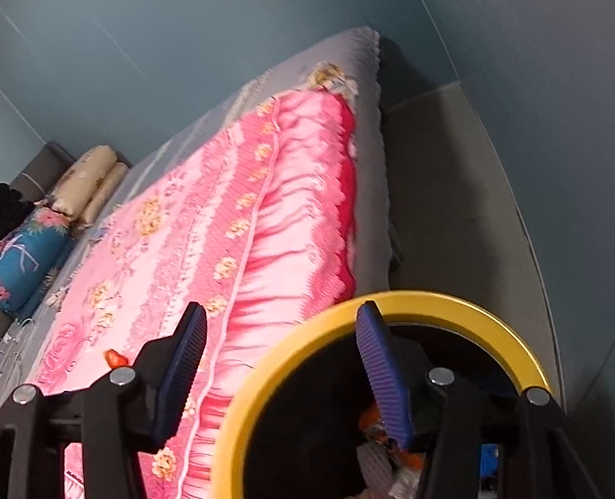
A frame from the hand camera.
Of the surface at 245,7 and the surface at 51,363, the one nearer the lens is the surface at 51,363.
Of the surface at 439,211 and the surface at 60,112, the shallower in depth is the surface at 439,211.
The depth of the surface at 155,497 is 33 centimetres.
